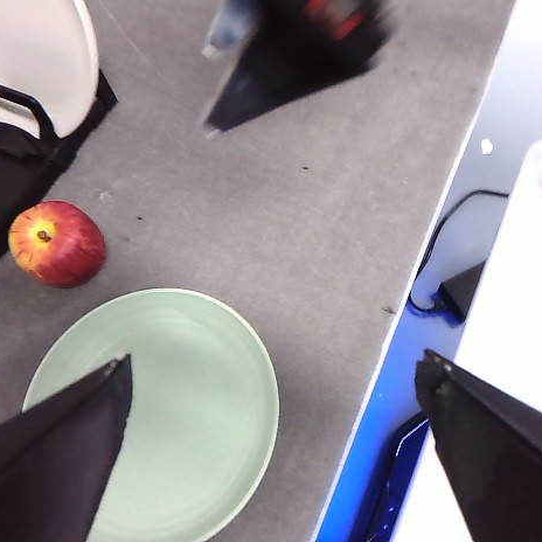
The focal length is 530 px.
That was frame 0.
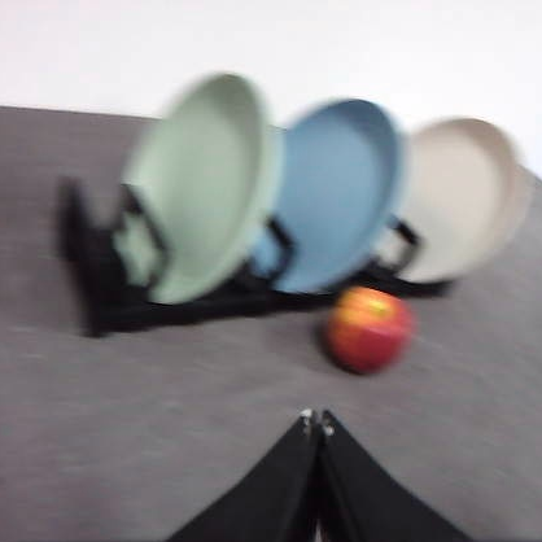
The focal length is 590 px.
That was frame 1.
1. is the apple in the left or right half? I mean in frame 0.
left
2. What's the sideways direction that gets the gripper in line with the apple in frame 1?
right
